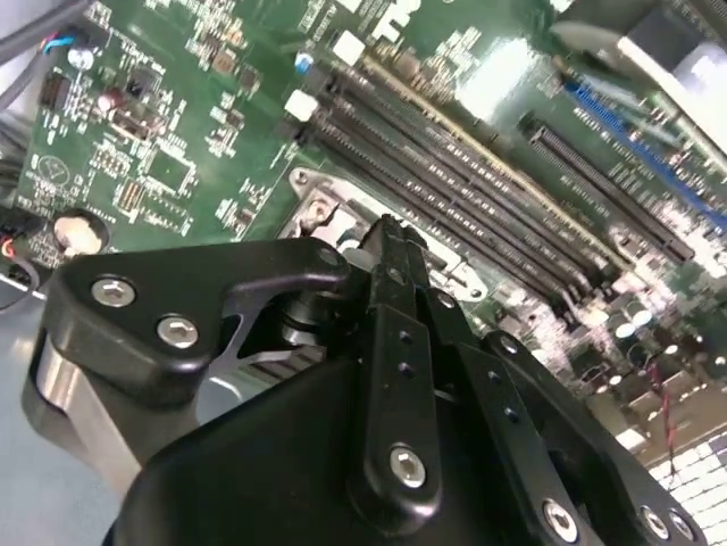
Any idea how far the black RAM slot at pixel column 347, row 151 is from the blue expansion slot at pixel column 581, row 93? around 8.3 centimetres
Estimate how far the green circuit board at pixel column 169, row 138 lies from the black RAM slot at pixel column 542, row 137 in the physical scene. around 13.9 centimetres
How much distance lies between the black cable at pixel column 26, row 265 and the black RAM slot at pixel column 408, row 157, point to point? around 16.7 centimetres
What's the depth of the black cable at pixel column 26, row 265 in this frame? around 19.0 centimetres
